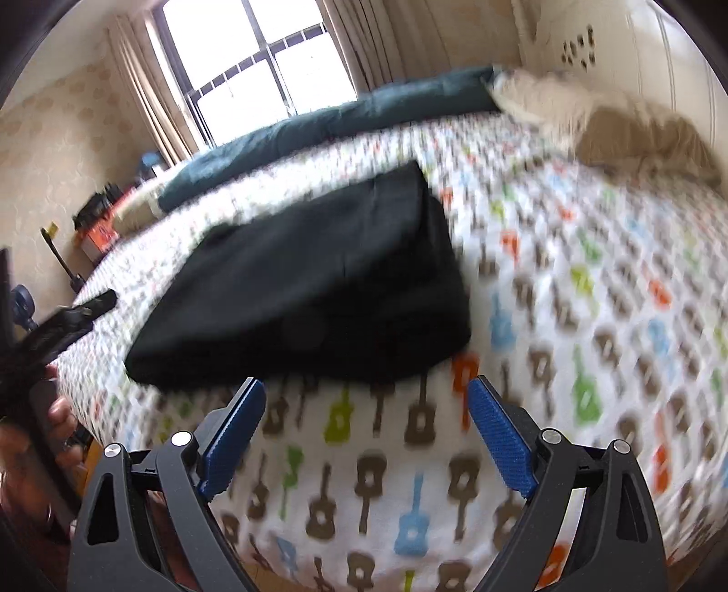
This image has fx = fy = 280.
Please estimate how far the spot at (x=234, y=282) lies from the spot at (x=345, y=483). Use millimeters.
roughly 172 mm
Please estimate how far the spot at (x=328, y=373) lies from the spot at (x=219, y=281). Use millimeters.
roughly 135 mm
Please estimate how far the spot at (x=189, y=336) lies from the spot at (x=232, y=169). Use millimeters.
roughly 784 mm
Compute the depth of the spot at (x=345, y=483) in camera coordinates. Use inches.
roughly 5.2 in
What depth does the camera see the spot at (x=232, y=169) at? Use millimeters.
roughly 731 mm
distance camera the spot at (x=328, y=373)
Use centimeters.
roughly 16.8 cm
